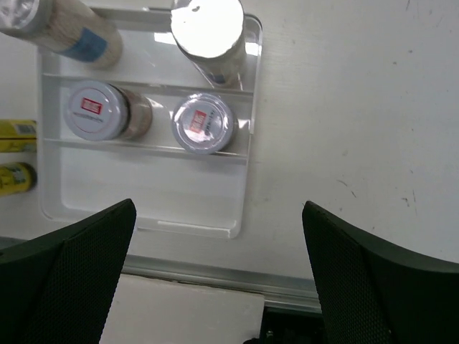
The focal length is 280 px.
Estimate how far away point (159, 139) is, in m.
0.38
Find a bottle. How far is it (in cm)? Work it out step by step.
Position in the image: (18, 175)
Endpoints: (18, 163), (18, 192)
Apparent size = 192 - 163 = 29 px
Physical size ≈ 4.1 cm
Depth = focal length × physical size / apparent size = 280 × 4.1 / 29 = 39.6 cm
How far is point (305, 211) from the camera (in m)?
0.15
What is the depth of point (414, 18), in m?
0.34
